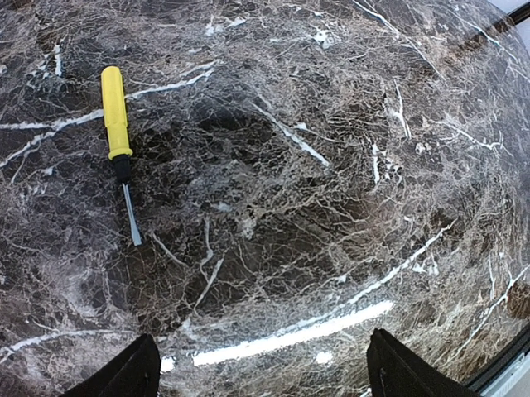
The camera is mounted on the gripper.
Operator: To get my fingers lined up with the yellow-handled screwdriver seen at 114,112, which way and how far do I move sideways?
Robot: left: 11.3 cm
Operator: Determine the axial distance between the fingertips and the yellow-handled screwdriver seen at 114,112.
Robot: 13.9 cm
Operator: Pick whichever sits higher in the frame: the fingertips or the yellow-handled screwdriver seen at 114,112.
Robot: the yellow-handled screwdriver seen at 114,112
